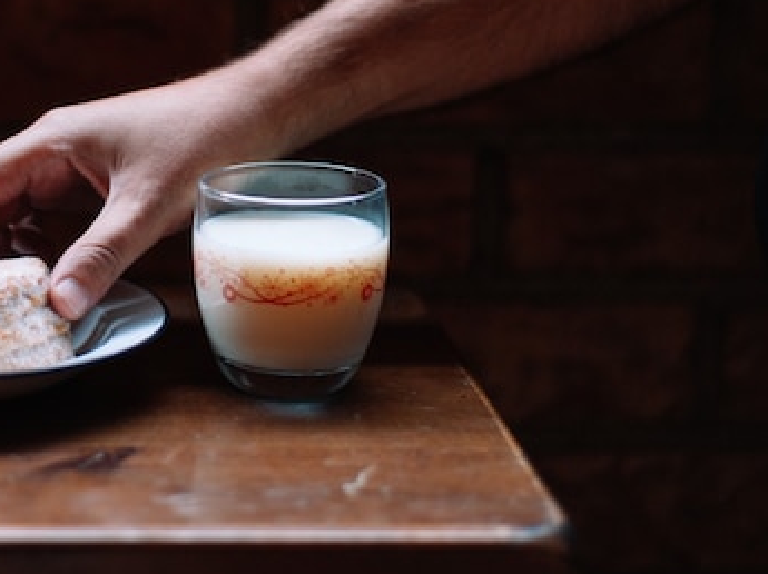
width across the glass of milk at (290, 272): 7.8 cm
